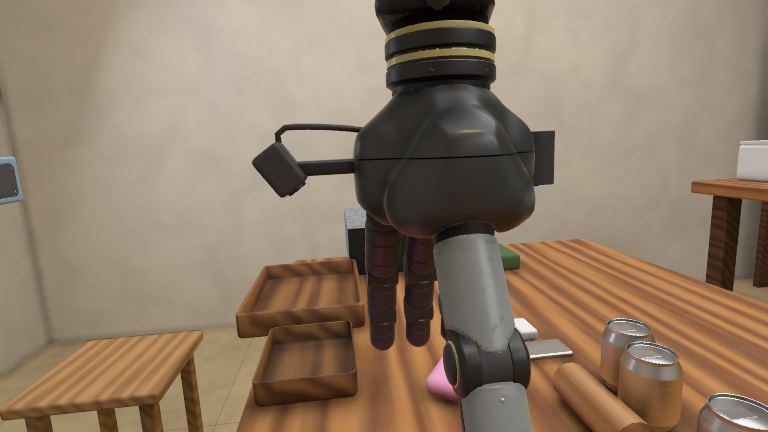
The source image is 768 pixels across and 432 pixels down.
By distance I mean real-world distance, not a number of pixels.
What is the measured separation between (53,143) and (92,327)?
3.545 feet

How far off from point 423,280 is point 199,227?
2370mm

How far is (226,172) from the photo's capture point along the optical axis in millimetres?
2366

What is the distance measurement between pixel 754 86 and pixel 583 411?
3358mm

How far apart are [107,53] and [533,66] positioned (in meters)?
2.43

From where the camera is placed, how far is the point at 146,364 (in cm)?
120.1

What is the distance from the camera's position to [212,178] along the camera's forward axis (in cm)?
236.2

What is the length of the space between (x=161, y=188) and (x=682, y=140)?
3.30 m

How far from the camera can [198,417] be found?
140.8 centimetres

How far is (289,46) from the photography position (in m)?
2.30

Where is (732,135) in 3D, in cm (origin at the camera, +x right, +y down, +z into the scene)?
(234.3, -54.1, 272.7)

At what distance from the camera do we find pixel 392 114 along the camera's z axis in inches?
8.14

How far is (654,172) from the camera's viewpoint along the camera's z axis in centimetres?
270.0

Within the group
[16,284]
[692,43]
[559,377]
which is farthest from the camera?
[692,43]

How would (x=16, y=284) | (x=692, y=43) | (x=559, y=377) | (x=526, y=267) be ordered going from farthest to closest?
1. (x=692, y=43)
2. (x=16, y=284)
3. (x=526, y=267)
4. (x=559, y=377)

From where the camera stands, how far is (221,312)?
98.17 inches

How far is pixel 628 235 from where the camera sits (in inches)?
108.31

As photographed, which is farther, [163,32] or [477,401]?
[163,32]

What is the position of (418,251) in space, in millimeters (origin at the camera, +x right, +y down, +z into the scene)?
(24, 25, 284)

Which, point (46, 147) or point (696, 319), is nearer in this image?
point (696, 319)

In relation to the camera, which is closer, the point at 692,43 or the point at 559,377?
the point at 559,377

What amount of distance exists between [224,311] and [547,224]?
2130mm

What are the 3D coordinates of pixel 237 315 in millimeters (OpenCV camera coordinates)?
(-247, 168, 683)
